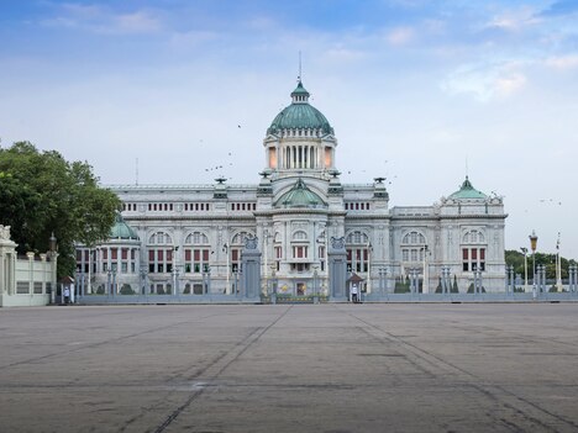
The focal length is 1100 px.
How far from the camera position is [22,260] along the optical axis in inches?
2746

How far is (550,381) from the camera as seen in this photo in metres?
12.8

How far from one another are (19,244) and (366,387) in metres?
67.4

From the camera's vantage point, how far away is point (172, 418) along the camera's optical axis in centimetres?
951

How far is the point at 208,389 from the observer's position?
12093mm

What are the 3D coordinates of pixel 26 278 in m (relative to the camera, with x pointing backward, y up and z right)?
(-70.95, -3.97, -16.89)

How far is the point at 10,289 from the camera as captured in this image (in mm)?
67762

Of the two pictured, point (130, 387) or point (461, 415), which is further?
point (130, 387)

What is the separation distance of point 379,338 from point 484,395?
40.1 ft

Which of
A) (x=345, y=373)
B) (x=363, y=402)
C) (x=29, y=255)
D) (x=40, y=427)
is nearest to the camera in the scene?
(x=40, y=427)

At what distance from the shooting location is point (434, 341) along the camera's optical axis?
22.2 metres

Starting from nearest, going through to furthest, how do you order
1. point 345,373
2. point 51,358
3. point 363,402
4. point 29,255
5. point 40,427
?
point 40,427 → point 363,402 → point 345,373 → point 51,358 → point 29,255

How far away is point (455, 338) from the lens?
76.0ft

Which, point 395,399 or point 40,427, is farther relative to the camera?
point 395,399

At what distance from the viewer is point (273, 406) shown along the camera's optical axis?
10.5 m

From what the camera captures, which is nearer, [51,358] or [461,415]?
[461,415]

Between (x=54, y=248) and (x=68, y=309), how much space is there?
16.3 metres

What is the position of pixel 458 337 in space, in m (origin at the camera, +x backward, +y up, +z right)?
(-23.71, -2.61, 3.66)

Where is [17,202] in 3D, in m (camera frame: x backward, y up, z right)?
(-73.52, 0.91, -18.07)

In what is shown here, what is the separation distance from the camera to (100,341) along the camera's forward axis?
22.9 m

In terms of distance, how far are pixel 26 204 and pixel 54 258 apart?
4.23 metres

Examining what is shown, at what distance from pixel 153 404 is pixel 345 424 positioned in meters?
2.37

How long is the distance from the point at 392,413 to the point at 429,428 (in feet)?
3.24
